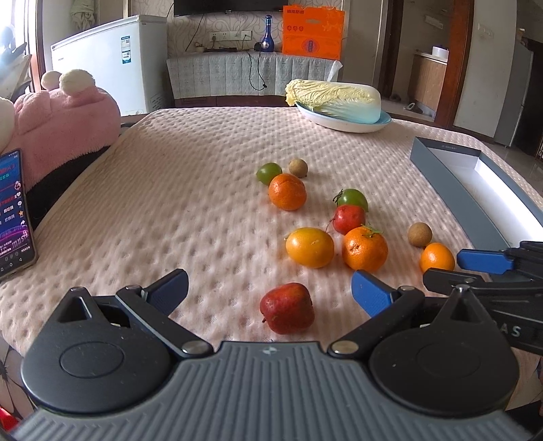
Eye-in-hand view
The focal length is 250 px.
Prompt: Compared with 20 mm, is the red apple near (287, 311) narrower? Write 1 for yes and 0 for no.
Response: 0

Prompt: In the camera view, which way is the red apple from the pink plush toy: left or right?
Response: right

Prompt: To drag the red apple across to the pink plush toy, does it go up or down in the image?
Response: up

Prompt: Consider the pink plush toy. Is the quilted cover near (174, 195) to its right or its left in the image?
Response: right

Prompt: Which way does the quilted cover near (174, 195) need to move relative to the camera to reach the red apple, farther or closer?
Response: closer

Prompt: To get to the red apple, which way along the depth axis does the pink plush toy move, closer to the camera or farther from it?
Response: closer

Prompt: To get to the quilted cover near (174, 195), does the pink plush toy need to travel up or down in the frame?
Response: down

